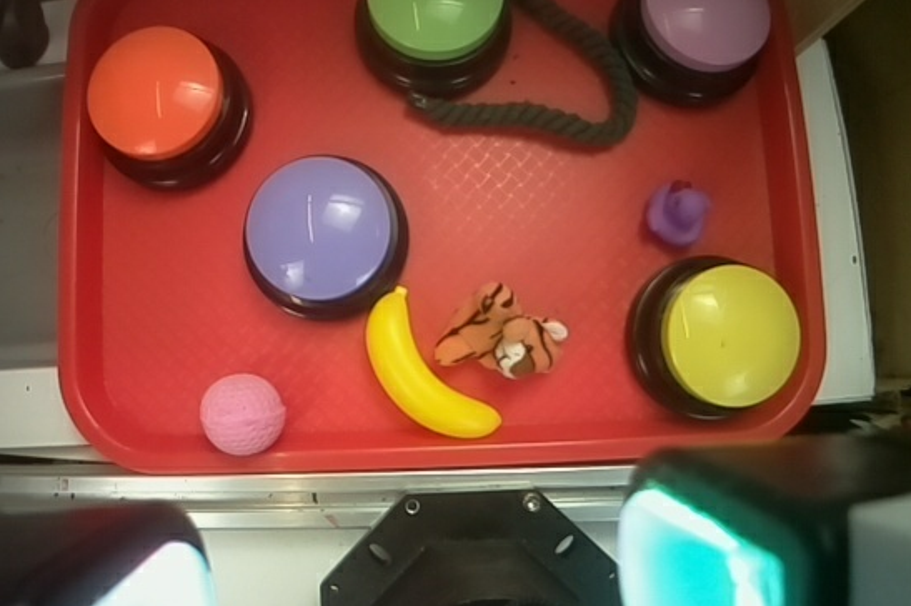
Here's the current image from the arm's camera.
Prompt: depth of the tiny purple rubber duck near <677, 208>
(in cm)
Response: 28.1 cm

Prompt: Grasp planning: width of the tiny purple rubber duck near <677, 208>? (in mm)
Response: 32 mm

